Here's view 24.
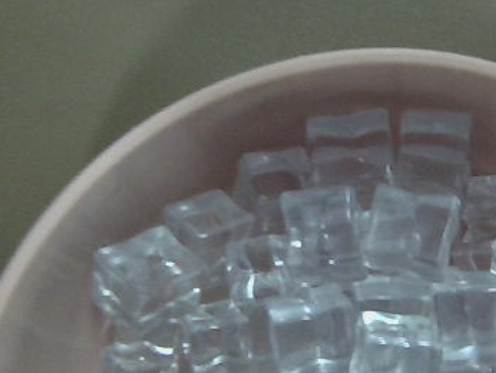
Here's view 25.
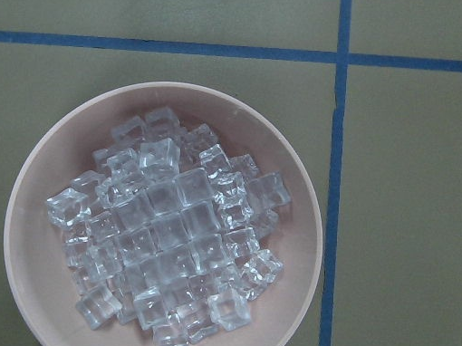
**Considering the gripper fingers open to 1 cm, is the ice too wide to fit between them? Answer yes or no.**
Yes.

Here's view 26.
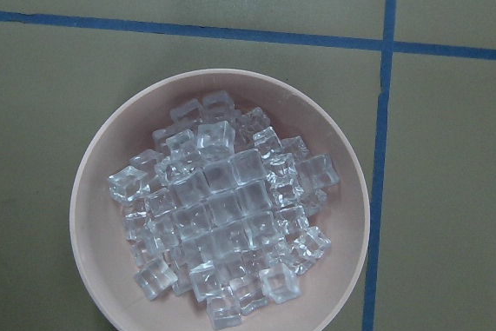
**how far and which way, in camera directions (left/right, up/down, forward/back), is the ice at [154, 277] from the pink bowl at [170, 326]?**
1.4 cm to the left; 3.3 cm up; 1.6 cm forward.

